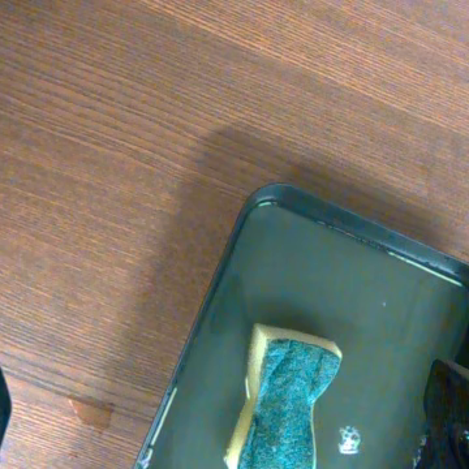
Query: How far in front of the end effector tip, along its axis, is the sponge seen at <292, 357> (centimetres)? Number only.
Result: 13.1
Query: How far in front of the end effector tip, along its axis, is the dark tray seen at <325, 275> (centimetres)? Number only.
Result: 18.1
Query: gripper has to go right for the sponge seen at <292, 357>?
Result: Yes
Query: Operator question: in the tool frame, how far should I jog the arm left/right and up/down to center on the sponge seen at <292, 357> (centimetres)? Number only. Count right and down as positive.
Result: [+4.5, +11.0]
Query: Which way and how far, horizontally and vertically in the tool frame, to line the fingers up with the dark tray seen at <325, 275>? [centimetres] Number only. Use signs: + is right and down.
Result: [+7.3, +8.2]
